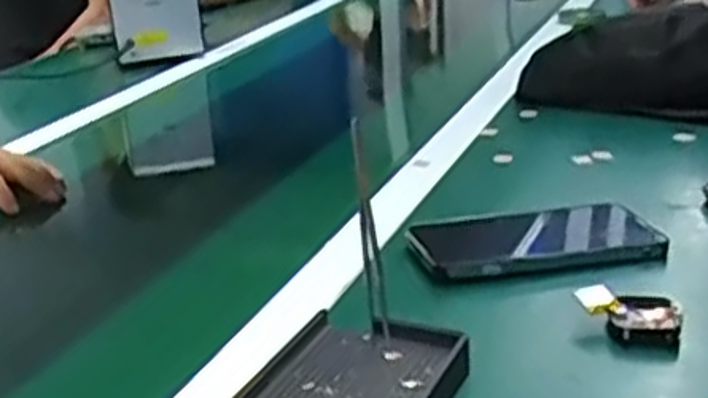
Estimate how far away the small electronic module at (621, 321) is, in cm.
57.0
